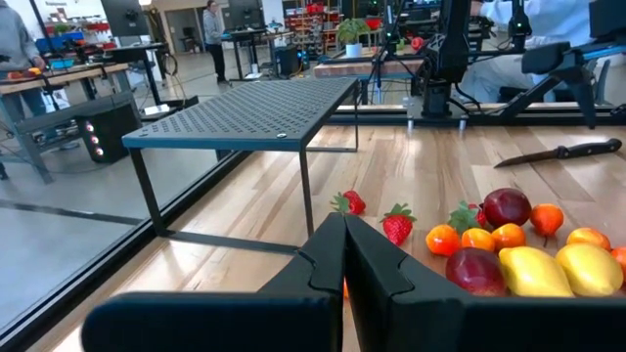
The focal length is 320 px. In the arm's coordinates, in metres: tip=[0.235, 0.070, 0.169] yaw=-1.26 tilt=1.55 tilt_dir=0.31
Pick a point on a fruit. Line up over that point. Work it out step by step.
Fruit: pixel (535, 278)
Going straight down, the gripper lands: below the image
Gap right in the image ~ 0.164 m
Gap up in the image ~ 0.121 m
Image right, in the arm's axes = (cos(yaw), sin(yaw)) = (cos(-1.26), sin(-1.26)) = (0.306, -0.952)
Image up, in the arm's axes = (-sin(yaw), cos(yaw)) = (0.952, 0.306)
Move = gap right * image right + gap up * image up = 0.164 * (0.306, -0.952) + 0.121 * (0.952, 0.306) = (0.165, -0.119) m
New position = tip + move = (0.235, 0.070) + (0.165, -0.119) = (0.400, -0.049) m
Distance to move = sqrt(0.165**2 + (-0.119)**2) = 0.203 m
Lined up before moving (within 0.02 m)? 0.203 >= 0.02, so no
